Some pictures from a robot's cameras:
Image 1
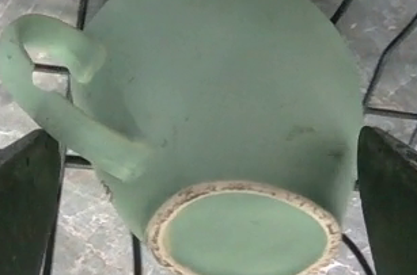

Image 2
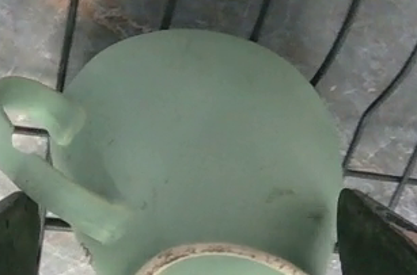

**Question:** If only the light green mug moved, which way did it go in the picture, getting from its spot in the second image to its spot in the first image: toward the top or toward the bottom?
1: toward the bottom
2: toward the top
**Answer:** 2

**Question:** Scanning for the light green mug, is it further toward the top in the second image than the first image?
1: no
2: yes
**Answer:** 1

